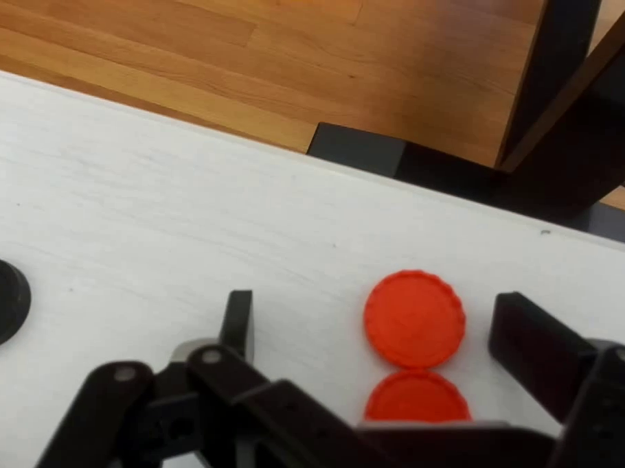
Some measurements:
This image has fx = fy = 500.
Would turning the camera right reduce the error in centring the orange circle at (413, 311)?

yes

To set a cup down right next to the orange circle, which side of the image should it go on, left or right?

right

